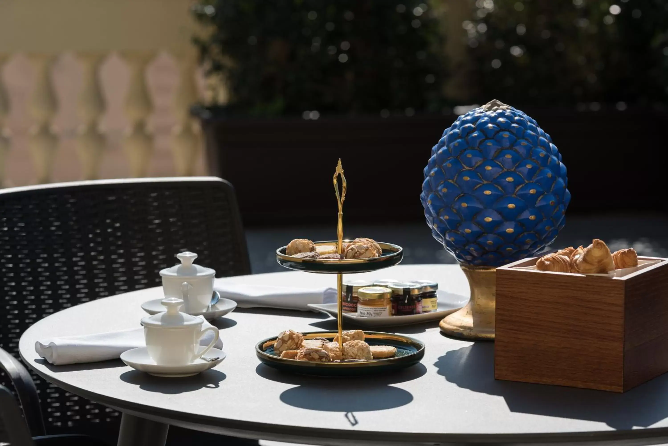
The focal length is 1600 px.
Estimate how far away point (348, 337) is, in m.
1.93
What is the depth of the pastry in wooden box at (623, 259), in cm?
188.1
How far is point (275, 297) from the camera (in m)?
2.25
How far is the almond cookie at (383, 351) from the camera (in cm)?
190.6
